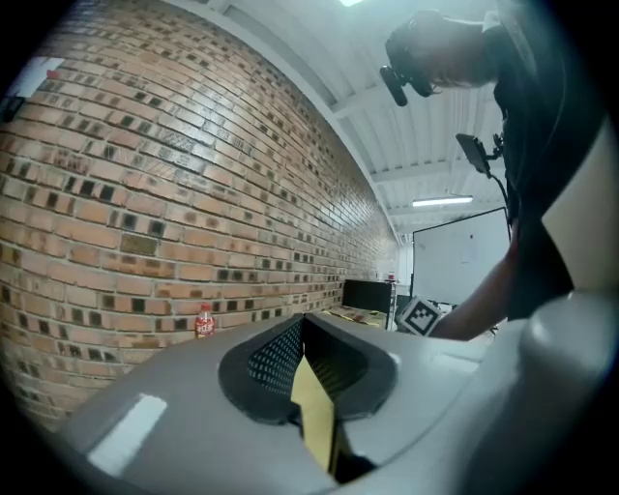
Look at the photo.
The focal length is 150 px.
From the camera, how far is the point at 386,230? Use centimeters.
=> About 314.8 centimeters.
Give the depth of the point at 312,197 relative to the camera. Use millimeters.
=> About 907 millimeters.
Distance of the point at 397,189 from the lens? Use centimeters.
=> About 290.8 centimeters.
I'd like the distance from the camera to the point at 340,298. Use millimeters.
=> About 1205 millimeters.
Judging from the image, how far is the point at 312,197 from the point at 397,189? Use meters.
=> About 3.001 meters.
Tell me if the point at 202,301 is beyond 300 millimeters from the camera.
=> Yes.
